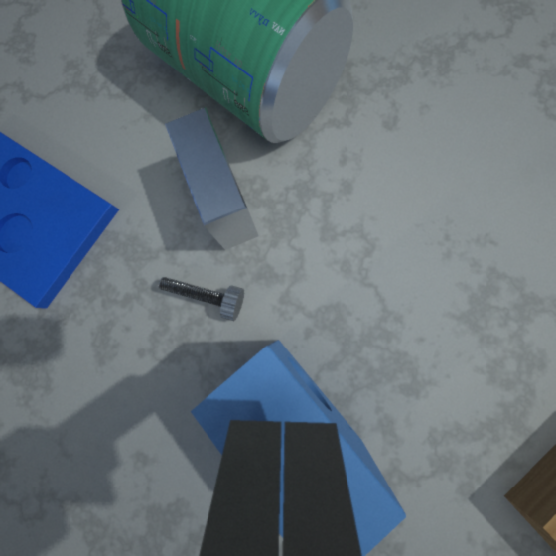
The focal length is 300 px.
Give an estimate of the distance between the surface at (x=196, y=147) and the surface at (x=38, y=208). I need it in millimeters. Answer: 120 mm.
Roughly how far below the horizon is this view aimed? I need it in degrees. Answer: 80 deg.
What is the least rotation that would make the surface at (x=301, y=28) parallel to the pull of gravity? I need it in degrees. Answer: 45 deg.
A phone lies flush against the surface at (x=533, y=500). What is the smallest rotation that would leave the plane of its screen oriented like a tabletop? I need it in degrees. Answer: 90 deg.
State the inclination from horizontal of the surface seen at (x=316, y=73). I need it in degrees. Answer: 90 deg.
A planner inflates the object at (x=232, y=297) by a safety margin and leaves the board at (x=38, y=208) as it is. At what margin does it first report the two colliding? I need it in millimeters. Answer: 56 mm.
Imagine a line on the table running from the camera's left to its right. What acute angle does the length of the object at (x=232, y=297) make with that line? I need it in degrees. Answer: 16 deg.
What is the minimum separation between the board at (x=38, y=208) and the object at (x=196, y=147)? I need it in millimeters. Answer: 54 mm.
